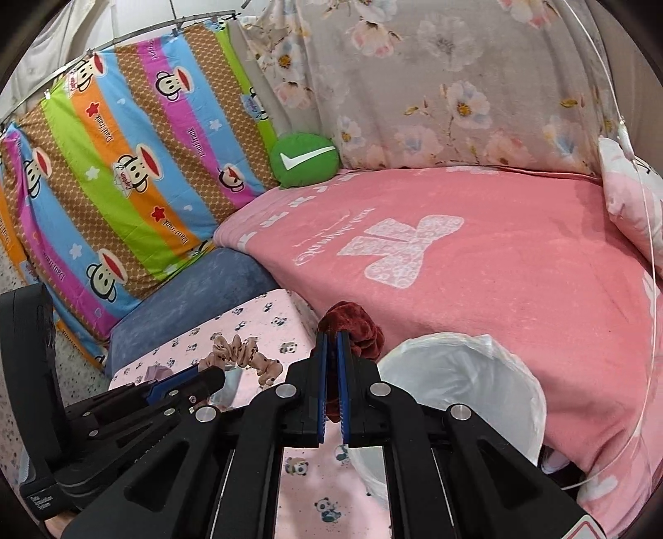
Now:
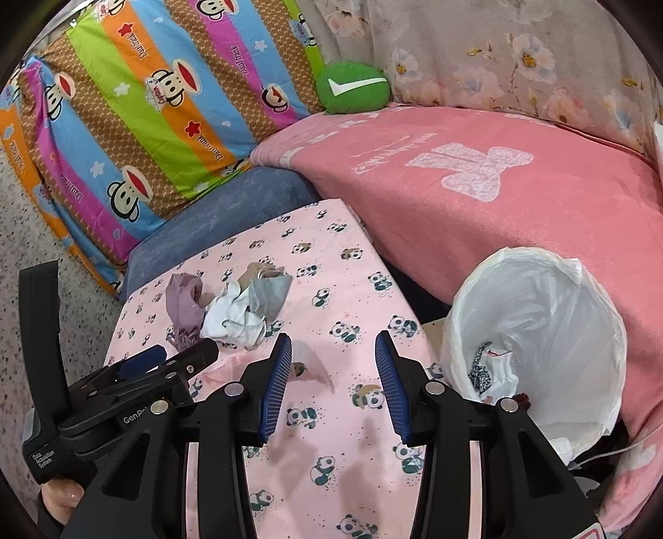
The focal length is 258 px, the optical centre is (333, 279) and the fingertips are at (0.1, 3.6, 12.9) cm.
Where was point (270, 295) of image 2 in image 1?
[224, 387]
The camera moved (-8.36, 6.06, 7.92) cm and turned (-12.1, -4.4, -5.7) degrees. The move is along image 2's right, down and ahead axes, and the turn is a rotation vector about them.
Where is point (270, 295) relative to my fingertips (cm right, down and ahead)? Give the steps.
Same point in image 1: (224, 387)
Lens distortion: too large to triangulate
Estimated depth ≈ 36.3 cm
Right of the camera ≈ -9.0 cm
Down from the camera ≈ 2.4 cm
Offset = (right, down, depth) − fingertips = (-9.0, 2.4, 36.3) − (0.1, 3.6, 12.9) = (-9.1, -1.2, 23.4) cm
Is that point where the fingertips would close? no
